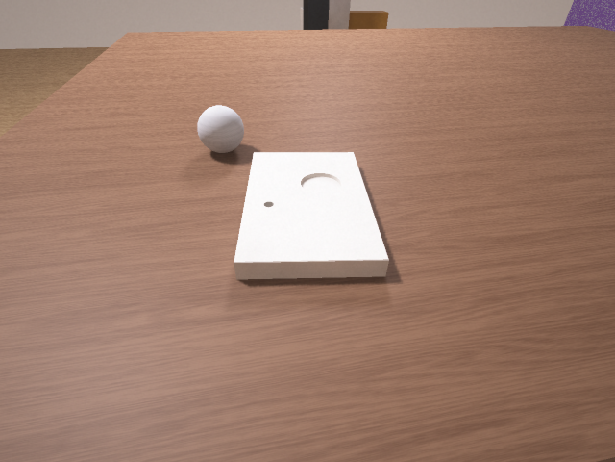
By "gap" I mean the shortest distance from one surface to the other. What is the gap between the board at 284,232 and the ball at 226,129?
2.9 cm

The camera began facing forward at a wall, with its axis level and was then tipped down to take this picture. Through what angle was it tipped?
38 degrees

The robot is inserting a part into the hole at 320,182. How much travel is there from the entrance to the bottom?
0.4 cm

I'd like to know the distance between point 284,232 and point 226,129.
16.0 cm

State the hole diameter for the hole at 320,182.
3.5 cm

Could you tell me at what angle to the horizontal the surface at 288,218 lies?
0 degrees

